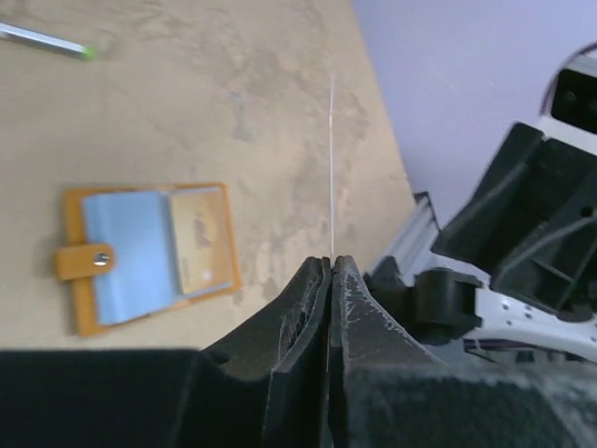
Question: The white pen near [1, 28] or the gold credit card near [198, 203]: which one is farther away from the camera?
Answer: The gold credit card

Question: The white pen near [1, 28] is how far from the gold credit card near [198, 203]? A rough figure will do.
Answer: 19 centimeters

